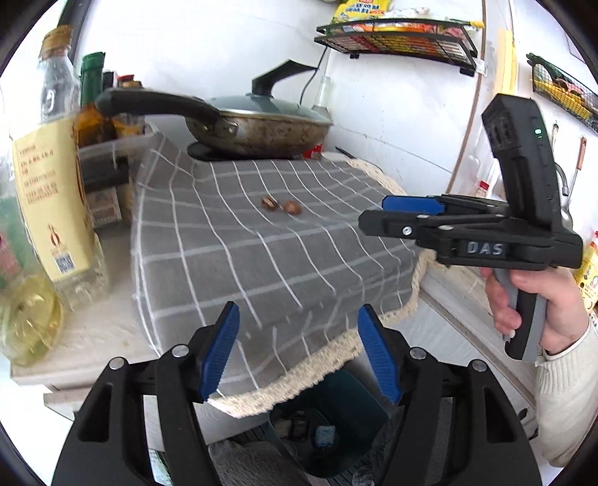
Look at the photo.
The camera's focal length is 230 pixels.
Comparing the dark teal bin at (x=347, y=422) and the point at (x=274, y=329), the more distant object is the dark teal bin at (x=347, y=422).
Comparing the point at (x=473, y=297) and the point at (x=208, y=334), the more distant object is the point at (x=473, y=297).
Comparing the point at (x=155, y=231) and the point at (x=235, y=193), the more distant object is the point at (x=235, y=193).
